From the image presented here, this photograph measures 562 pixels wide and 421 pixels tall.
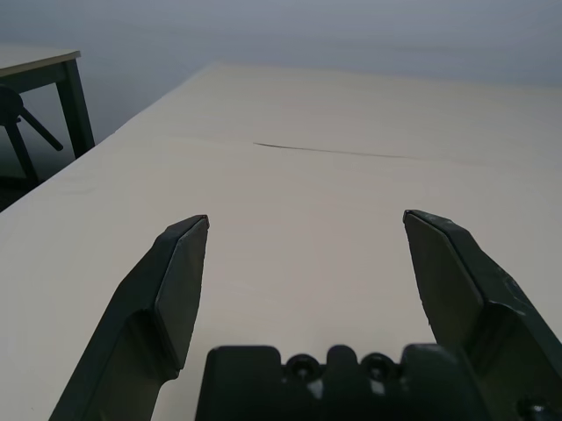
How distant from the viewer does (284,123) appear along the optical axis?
52.8 cm

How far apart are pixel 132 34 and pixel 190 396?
1.19 m

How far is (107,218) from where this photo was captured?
0.29 meters

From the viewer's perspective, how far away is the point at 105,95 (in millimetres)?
1239

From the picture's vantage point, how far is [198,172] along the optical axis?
0.37 metres

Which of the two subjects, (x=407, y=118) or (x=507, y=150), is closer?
(x=507, y=150)

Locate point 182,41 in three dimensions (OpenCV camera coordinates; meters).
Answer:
(-0.300, -0.511, 1.039)

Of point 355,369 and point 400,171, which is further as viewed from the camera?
point 400,171

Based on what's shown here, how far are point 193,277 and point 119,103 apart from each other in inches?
52.46

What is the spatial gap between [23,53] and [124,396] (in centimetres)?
115.7

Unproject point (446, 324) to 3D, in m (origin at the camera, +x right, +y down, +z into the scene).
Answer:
(0.045, 0.031, 0.092)

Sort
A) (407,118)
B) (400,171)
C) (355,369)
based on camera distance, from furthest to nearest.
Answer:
1. (407,118)
2. (400,171)
3. (355,369)

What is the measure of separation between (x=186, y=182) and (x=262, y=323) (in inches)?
7.58

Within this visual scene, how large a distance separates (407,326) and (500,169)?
31.2 centimetres

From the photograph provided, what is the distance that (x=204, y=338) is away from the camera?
0.19 metres

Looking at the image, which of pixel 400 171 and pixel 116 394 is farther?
pixel 400 171

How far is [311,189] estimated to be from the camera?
0.35m

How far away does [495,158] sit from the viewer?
45.2 centimetres

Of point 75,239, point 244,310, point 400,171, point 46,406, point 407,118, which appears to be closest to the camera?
point 46,406

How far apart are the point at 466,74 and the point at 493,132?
0.43m

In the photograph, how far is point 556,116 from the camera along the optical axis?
2.113 feet

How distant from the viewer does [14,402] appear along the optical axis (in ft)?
0.51

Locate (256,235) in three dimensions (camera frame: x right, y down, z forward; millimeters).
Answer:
(-20, 20, 279)
